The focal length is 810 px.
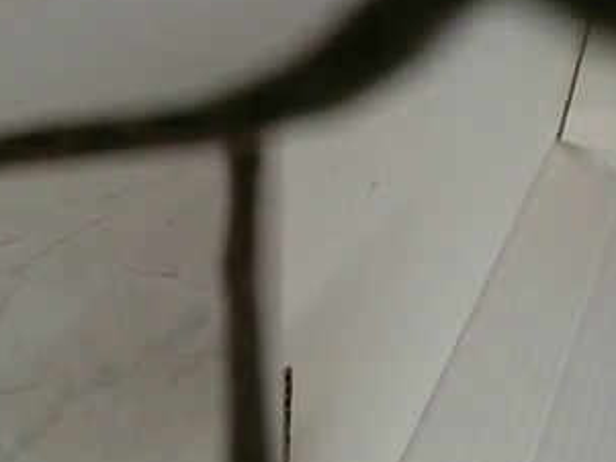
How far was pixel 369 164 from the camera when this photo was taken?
0.242m

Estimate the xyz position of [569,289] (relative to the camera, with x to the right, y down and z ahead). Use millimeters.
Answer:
(81, 18, 255)

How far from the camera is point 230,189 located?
22.7 centimetres

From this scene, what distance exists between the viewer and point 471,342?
240mm

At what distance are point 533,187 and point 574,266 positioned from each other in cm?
2.8

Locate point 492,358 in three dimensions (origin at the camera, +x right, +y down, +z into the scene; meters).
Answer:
(0.054, 0.038, 0.241)

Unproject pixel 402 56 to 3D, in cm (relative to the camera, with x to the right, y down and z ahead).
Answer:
(2.9, -5.4, 25.3)

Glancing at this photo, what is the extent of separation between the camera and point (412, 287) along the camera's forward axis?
23.8 centimetres

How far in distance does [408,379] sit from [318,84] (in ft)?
0.297

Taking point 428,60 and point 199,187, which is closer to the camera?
point 199,187

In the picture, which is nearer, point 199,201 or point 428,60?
point 199,201

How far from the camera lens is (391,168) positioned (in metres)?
0.244

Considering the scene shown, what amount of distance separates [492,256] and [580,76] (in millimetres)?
64

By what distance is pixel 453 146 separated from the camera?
9.93 inches

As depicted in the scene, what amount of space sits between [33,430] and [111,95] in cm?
9.2

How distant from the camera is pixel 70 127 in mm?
215

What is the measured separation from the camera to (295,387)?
8.64 inches

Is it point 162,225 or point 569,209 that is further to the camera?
point 569,209

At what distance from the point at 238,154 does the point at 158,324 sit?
5.4 cm

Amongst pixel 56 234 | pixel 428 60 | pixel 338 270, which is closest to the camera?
pixel 56 234

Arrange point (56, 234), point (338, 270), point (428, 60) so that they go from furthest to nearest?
point (428, 60) > point (338, 270) > point (56, 234)

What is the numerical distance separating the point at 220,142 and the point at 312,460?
3.63 inches

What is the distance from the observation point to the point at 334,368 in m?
0.224
